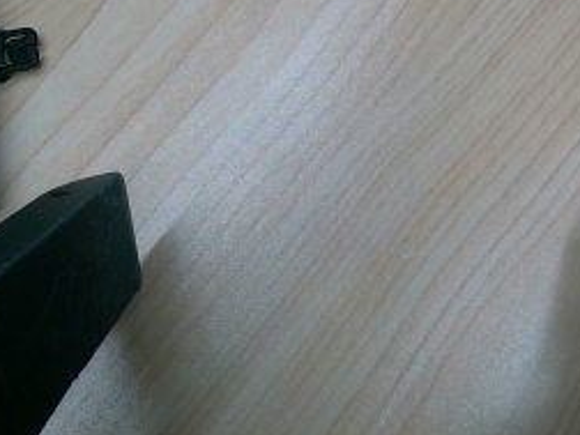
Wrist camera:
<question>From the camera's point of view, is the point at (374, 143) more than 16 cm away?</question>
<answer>no</answer>
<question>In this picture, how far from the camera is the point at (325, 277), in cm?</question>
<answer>9.6 cm</answer>
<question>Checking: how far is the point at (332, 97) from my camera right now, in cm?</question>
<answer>11.0 cm</answer>
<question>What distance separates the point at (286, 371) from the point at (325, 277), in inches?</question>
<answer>0.7 in</answer>
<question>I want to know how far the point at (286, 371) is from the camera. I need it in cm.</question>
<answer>9.1 cm</answer>
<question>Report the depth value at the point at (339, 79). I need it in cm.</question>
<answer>11.1 cm</answer>
